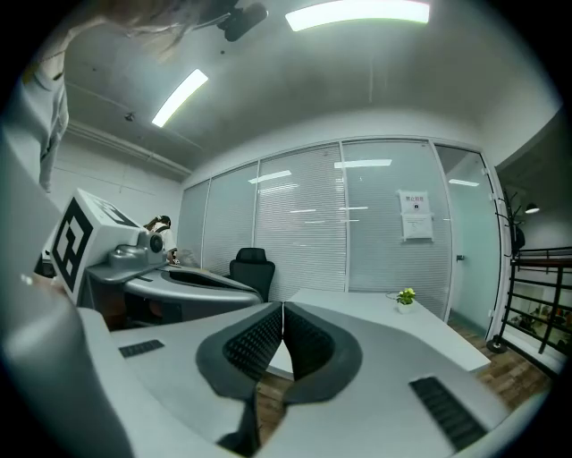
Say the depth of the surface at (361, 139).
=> 1.22m
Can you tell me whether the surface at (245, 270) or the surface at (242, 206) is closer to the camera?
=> The surface at (245, 270)
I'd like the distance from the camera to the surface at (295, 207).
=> 1.45m
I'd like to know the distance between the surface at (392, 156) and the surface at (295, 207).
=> 1.21m
